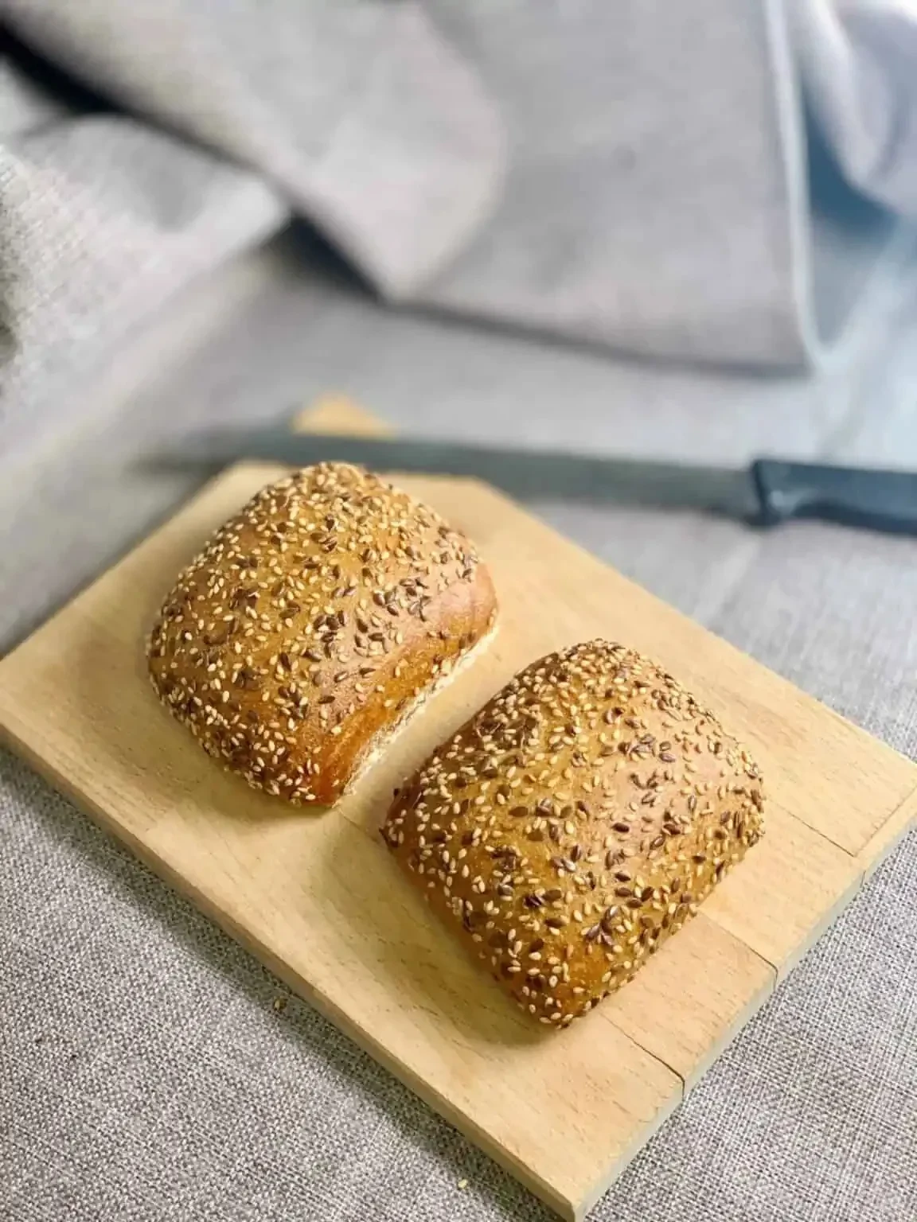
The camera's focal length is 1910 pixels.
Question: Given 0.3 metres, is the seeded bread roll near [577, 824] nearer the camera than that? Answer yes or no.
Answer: No

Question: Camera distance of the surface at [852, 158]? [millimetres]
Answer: 669 millimetres

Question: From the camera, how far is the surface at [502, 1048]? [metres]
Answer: 0.518 metres

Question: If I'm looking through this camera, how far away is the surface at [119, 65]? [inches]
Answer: 23.9 inches

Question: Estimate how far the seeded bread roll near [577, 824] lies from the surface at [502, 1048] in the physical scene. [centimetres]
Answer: 6.5 centimetres

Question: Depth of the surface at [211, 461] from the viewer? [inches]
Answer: 25.8 inches

